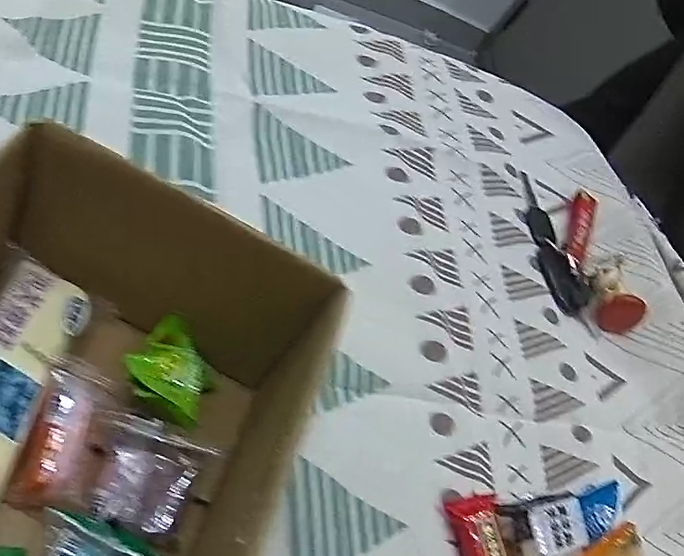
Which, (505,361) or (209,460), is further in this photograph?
(505,361)

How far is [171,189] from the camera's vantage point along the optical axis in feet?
0.913

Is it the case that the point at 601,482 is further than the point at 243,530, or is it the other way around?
the point at 601,482

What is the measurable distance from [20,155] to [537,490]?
35.2 centimetres

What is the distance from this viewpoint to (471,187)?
54.1 cm

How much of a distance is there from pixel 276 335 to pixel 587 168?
44.2cm

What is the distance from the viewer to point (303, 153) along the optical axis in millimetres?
472

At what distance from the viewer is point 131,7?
48.9 cm

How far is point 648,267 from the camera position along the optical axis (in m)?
0.571

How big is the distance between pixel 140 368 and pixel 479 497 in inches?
7.93

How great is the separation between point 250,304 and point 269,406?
46mm

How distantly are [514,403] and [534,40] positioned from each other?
4.421 feet

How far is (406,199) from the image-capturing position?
0.490 meters

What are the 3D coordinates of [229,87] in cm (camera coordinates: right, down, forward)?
(-7.5, -13.8, 48.0)

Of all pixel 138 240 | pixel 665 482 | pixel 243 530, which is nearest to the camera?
pixel 243 530

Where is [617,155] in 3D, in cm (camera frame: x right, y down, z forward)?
(31.2, -14.6, 73.1)

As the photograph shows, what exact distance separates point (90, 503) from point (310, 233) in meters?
0.229

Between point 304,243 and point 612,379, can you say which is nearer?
point 304,243

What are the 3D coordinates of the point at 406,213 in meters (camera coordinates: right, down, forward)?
(0.045, -0.046, 0.481)

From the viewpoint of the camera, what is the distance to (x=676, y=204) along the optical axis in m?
0.717

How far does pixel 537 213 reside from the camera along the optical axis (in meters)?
0.565

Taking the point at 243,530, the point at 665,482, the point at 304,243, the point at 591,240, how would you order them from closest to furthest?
the point at 243,530 < the point at 304,243 < the point at 665,482 < the point at 591,240

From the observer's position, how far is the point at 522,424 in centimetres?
43.5
